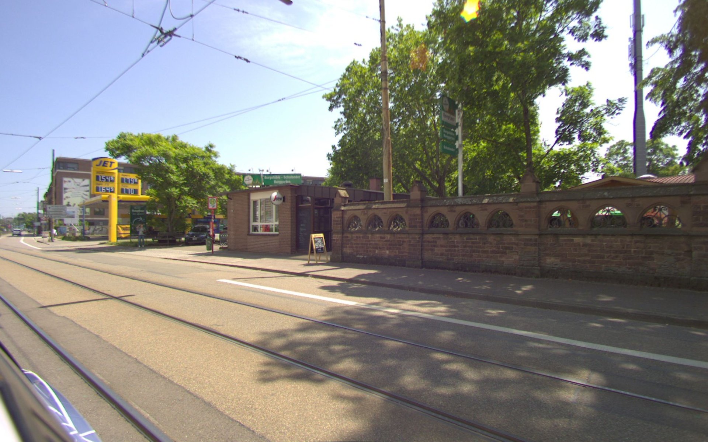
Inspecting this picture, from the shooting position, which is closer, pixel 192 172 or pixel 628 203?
pixel 628 203

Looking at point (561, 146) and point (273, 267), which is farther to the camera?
point (273, 267)

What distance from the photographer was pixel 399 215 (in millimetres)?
12682

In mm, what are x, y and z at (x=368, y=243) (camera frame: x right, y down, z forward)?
(720, 846, 13499)

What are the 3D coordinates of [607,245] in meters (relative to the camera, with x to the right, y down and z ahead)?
(6.17, 0.60, 8.77)

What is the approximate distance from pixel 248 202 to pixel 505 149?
13632 millimetres

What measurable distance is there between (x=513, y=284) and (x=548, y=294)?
1224 millimetres

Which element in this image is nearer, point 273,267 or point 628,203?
point 628,203

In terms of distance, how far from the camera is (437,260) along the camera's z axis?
38.3 ft

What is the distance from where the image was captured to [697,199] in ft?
25.5

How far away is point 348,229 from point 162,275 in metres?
6.93

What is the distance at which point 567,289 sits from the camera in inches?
345

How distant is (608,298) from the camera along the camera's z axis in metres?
7.77

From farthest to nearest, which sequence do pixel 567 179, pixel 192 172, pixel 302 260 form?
pixel 192 172 > pixel 302 260 > pixel 567 179

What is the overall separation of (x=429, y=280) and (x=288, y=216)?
9.35 m

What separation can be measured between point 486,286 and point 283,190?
11.1 m

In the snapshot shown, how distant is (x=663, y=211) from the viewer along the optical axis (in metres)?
8.25

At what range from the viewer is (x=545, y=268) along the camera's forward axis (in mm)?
9683

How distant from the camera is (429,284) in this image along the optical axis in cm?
1000

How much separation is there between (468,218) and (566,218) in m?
2.89

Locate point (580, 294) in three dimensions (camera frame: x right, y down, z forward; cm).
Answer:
(525, 164, 831)

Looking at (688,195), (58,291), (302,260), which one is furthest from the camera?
(302,260)

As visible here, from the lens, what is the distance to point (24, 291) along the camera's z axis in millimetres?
9478
